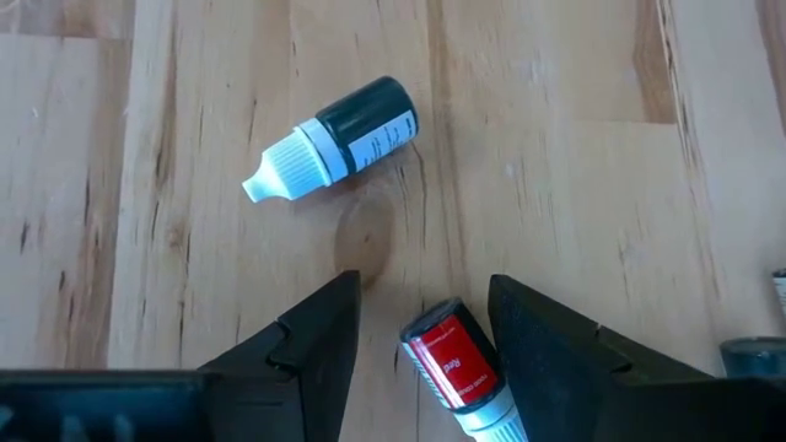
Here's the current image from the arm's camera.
[request] A robot computes the horizontal offset from the white cap located at (290, 173) to the red-labelled food coloring bottle located at (446, 344) in image pixels, with x increasing rightward. Is that offset positive or negative?
[reply] positive
[request] Which side of the red-labelled food coloring bottle located at (446, 344), right or left in the camera view, faces away from the white cap located at (290, 173)?
[reply] right
[request] Which has less clearance from the photo's bottom edge, the red-labelled food coloring bottle located at (446, 344) or the white cap located at (290, 173)?
[reply] the red-labelled food coloring bottle
[request] Suppose you tipped the photo onto its side so its top edge faced right. Which of the white cap located at (290, 173) or the red-labelled food coloring bottle located at (446, 344) would sit nearer the left edge?
[reply] the red-labelled food coloring bottle
